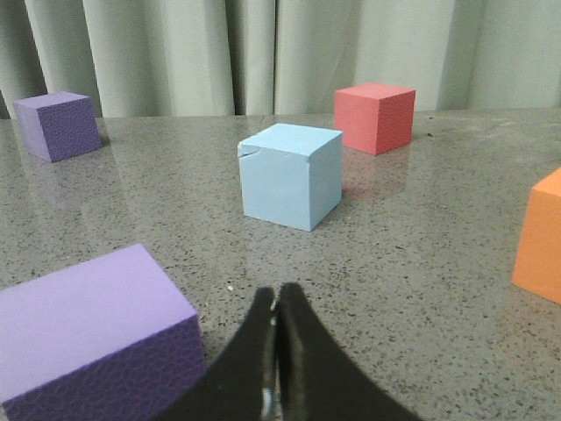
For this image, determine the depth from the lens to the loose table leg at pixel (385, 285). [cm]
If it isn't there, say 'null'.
null
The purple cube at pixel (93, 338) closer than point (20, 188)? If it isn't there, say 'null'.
yes
